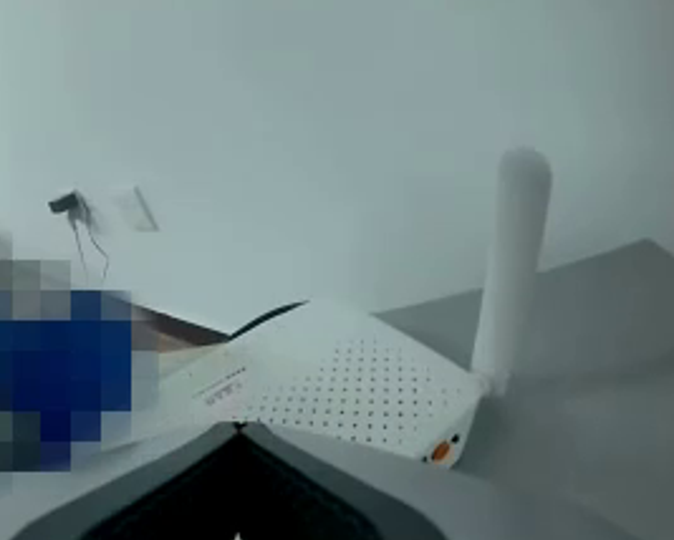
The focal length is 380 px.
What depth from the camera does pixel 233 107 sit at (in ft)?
1.400

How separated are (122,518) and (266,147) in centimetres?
43.6

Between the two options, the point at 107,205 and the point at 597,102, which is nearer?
the point at 597,102

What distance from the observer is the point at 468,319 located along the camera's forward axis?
0.834ft

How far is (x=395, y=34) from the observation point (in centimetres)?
30.9

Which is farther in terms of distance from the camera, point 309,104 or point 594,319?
point 309,104

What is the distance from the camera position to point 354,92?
1.177 feet

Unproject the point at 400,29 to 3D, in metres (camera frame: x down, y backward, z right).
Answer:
(-0.209, -0.304, 0.063)

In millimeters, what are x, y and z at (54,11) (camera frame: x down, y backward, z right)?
(-430, -432, -445)

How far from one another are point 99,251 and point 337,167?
675 millimetres

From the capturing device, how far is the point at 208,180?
0.515 meters

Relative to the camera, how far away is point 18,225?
39.39 inches

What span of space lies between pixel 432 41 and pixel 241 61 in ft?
0.698

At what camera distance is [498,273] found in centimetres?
14.6

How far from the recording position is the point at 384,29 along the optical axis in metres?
0.309

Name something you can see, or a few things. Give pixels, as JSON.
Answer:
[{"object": "router", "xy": [354, 377]}]

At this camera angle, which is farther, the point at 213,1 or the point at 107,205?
the point at 107,205

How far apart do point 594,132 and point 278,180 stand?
1.112 feet
